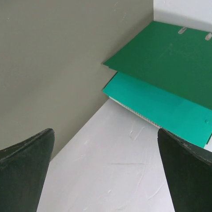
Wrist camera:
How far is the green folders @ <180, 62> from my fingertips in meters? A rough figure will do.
0.37

